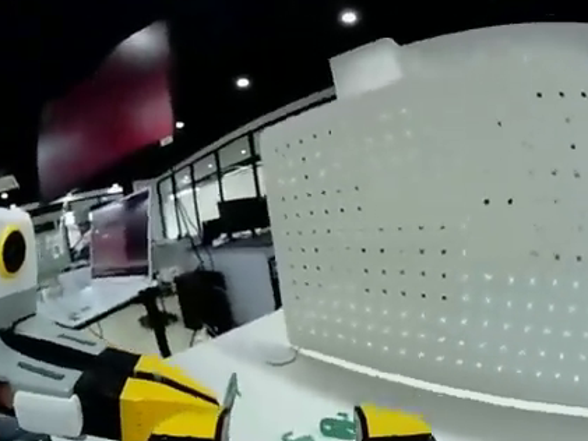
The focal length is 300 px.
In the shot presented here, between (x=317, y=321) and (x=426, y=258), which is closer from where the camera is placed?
(x=426, y=258)

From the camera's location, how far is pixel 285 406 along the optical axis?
1.036ft

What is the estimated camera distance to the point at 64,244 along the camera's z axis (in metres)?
4.49

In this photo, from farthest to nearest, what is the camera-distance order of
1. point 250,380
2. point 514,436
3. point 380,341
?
point 250,380, point 380,341, point 514,436

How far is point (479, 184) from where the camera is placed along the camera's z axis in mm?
250

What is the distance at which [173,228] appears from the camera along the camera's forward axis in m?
5.38

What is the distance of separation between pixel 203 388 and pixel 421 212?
269 mm

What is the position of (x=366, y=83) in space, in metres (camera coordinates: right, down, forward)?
(0.679, -1.340, 2.553)

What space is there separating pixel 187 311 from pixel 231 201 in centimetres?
119.6

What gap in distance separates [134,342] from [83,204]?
3.93 m

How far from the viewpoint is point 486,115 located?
23.3cm

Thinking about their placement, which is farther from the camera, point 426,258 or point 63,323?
point 63,323

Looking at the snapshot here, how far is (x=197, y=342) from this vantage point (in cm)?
229.3

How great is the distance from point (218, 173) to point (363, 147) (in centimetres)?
500.8

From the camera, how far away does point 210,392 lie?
0.13 meters

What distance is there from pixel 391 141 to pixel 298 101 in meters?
4.12

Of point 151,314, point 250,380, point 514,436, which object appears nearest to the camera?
point 514,436

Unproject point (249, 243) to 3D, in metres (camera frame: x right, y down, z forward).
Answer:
(-0.398, 0.202, 2.607)

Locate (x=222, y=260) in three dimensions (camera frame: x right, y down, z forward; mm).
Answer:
(-618, 336, 2493)

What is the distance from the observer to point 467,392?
270 mm

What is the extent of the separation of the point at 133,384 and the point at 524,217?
0.33m

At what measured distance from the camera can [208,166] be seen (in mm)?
5221

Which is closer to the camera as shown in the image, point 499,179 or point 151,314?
point 499,179
